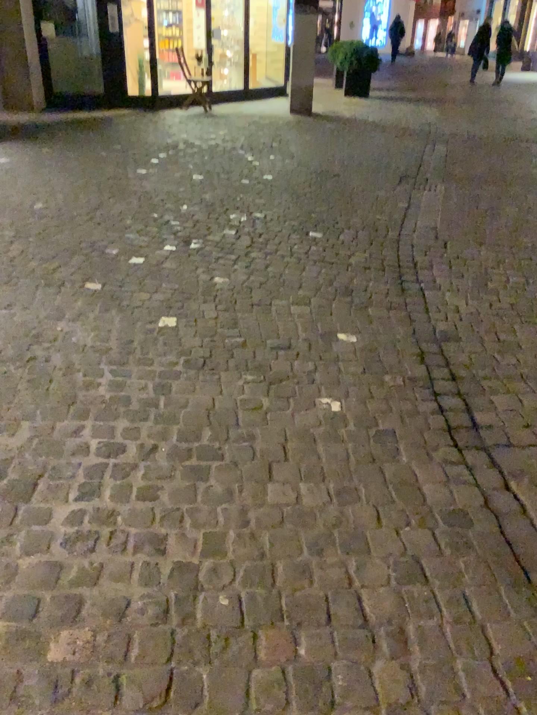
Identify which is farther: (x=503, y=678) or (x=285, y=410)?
(x=285, y=410)

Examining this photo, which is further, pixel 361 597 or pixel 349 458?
pixel 349 458

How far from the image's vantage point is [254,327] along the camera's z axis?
2.86 meters

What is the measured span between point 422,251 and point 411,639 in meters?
2.99

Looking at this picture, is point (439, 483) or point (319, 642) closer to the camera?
point (319, 642)

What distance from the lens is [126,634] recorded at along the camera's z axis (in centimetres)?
139

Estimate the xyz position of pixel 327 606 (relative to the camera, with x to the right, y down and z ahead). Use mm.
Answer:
(152, 651, 1499)

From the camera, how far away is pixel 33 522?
5.47 ft

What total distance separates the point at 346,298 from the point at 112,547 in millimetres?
2006

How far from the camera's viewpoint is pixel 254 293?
3217 mm

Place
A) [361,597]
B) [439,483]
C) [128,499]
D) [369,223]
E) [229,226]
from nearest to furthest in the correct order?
1. [361,597]
2. [128,499]
3. [439,483]
4. [229,226]
5. [369,223]

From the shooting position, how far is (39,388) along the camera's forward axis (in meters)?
2.26

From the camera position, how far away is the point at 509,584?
5.26 feet

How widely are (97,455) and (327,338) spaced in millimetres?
1271

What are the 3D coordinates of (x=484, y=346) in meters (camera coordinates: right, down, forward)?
(1.03, -0.02, 2.81)

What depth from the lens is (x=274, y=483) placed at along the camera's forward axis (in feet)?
6.21

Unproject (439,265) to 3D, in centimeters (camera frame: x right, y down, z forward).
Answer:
(110, -54, 377)

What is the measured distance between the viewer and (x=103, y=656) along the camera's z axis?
52.6 inches

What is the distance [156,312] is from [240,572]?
162 cm

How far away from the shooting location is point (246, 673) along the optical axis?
1326 mm

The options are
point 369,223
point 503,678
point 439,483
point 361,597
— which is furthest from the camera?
point 369,223

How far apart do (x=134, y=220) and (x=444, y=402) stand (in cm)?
269

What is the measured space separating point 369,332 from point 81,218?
2366 millimetres
